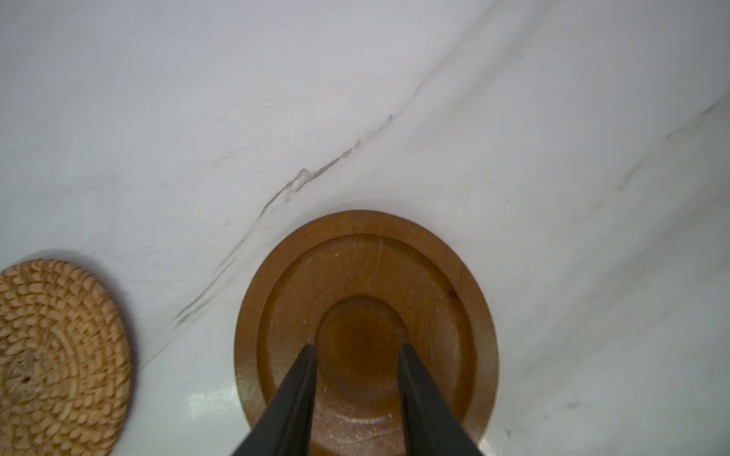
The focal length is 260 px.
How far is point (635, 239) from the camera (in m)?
0.107
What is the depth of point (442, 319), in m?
0.106
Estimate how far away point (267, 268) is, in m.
0.111
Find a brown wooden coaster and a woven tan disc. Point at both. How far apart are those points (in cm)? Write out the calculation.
Brown wooden coaster: at (361, 285), depth ≈ 11.0 cm
Woven tan disc: at (64, 349), depth ≈ 12.0 cm
Difference in the image plane ≈ 14.2 cm
Depth difference = 12.0 - 11.0 = 1.0 cm
Straight-line distance = √(difference in the image plane² + depth difference²) = √(14.2² + 1.0²) = 14.2 cm
